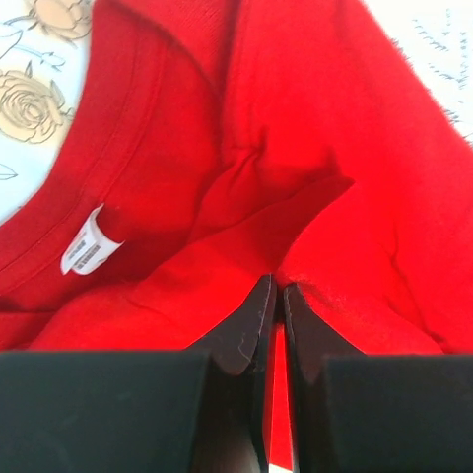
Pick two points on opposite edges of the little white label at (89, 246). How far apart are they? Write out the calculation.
Physical size ≈ 1.5 cm
Edge pixels: (77, 234), (104, 261)
Apparent size = √((104 - 77)² + (261 - 234)²) = 38 px
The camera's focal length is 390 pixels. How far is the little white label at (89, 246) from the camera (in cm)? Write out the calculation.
Depth = focal length × physical size / apparent size = 390 × 1.5 / 38 = 15.4 cm
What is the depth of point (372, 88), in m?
0.168
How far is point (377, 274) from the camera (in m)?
0.216
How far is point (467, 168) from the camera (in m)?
0.201
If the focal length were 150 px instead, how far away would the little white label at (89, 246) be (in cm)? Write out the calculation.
Depth = focal length × physical size / apparent size = 150 × 1.5 / 38 = 5.9 cm
